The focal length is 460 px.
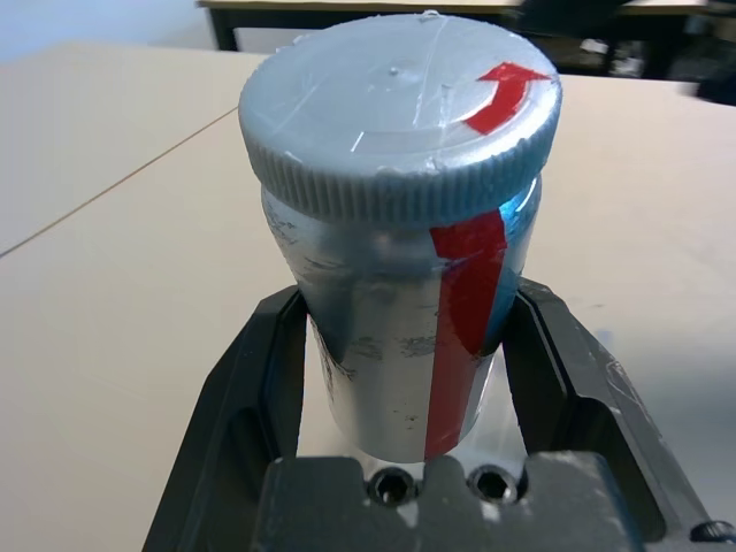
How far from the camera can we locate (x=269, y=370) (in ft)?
0.29

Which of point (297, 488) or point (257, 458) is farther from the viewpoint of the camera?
point (257, 458)

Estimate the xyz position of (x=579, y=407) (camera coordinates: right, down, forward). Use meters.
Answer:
(0.036, 0.022, 0.077)

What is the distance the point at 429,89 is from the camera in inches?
2.81

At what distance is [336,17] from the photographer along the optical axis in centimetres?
116.8

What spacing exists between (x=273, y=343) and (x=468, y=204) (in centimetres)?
5.1

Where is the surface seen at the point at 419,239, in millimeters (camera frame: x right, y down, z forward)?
(7, -6, 70)

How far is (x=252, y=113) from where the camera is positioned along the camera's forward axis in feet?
0.24

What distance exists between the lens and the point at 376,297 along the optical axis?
8.2 centimetres

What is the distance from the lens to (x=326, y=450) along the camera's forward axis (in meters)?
0.23

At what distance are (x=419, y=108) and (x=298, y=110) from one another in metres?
0.02

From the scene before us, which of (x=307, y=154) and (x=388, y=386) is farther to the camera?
(x=388, y=386)

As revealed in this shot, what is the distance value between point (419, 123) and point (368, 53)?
0.077 feet

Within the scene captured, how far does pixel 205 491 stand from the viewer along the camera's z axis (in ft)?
0.22

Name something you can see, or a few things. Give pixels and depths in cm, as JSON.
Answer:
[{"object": "bottle", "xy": [398, 335], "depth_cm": 9.0}, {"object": "cap", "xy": [403, 109], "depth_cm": 6.9}, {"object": "red arrow", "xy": [503, 96], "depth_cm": 6.9}]

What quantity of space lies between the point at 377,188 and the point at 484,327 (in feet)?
0.15

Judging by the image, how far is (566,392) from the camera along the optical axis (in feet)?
0.26
